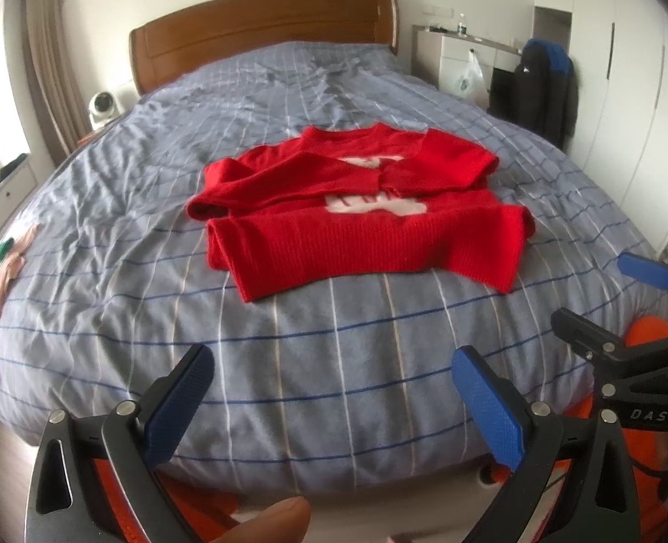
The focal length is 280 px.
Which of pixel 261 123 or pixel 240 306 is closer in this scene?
pixel 240 306

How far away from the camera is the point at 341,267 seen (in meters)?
0.251

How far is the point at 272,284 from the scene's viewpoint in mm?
243

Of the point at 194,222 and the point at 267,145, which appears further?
the point at 267,145

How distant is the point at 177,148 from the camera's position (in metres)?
0.514

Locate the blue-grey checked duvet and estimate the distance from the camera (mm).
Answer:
(117, 218), 357 mm

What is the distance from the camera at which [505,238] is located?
0.832 feet

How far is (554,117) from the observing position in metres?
1.237

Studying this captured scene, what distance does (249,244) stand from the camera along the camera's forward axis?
24.6cm

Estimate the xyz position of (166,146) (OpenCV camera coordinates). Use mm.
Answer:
(-397, -294, 544)

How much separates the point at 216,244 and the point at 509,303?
286 millimetres

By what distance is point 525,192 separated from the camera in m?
0.377

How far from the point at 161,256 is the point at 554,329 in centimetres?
36.2

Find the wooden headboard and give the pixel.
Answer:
(260, 20)

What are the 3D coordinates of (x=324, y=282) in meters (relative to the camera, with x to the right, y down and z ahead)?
(-0.008, 0.009, 0.250)

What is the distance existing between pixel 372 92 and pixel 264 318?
2.669 feet

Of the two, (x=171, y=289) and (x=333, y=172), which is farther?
(x=333, y=172)

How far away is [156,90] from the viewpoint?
121.5 cm

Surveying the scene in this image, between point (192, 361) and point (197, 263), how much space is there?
207 mm
